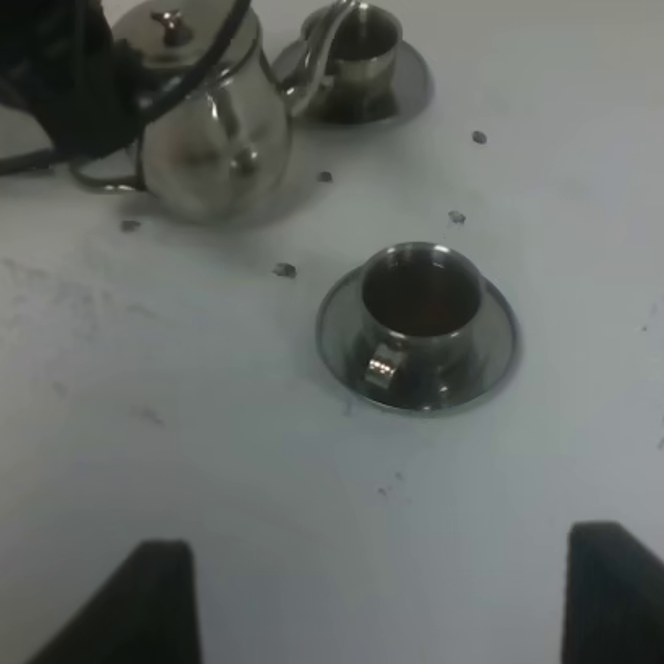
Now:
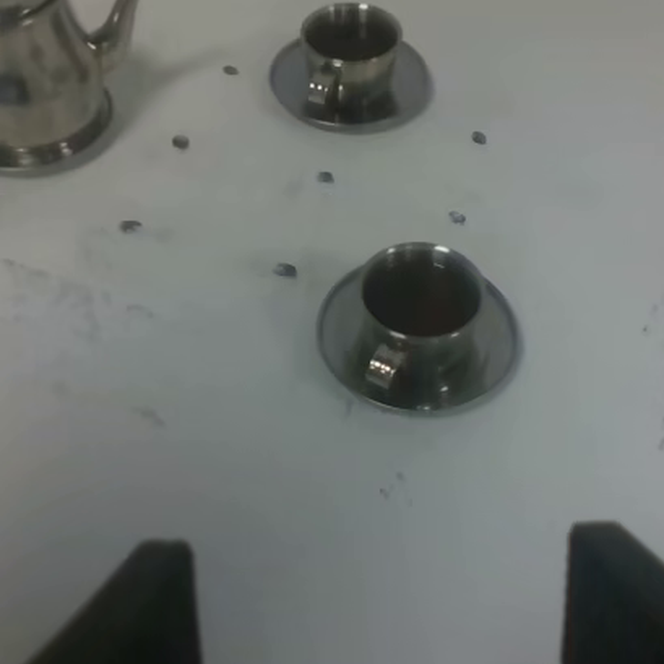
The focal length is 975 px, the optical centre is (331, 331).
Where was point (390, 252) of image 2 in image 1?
[390, 252]
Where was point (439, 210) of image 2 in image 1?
[438, 210]
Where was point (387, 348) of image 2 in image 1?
[386, 348]
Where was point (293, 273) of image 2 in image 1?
[292, 273]
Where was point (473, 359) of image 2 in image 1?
[472, 359]
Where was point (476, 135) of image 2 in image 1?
[476, 135]
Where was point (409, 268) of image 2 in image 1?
[409, 268]
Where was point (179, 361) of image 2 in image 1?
[178, 361]
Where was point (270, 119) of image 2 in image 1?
hidden
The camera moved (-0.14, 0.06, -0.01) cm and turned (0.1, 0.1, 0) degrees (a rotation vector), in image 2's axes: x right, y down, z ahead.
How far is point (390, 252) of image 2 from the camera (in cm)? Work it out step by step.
In image 1: (390, 252)
Lens distortion: small
Without the rotation = (390, 252) rotated by (-0.1, -0.1, 0) degrees = (388, 254)
Shift in x = 388 - 390 = -2 px, too small to triangulate
Depth by eye ≈ 45.3 cm
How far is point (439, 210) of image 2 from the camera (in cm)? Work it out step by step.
In image 1: (438, 210)
Lens distortion: small
Without the rotation = (438, 210) rotated by (-0.1, -0.1, 0) degrees = (436, 212)
Shift in x = 436 - 439 = -3 px, too small to triangulate
Depth by eye ≈ 52.7 cm
